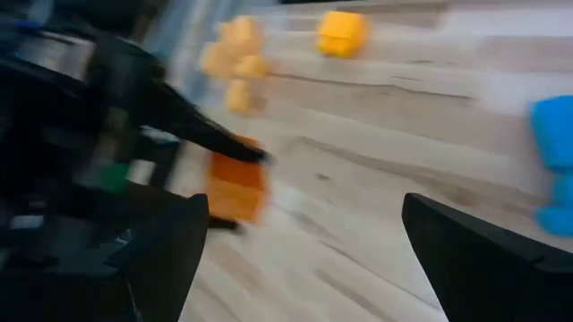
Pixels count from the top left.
Q1. Could you check which is nearer to the camera, the orange block at (237, 178) or the yellow plastic block at (343, 28)?
A1. the orange block

Q2. I'm curious how wide the orange block at (237, 178) is. Report lengths in centimetres.
A2. 2.9 centimetres

Q3. Find the real distance, not the image one, between the orange block at (237, 178) and the small blue block at (551, 113). Report lengths in centimetres.
A3. 29.0 centimetres

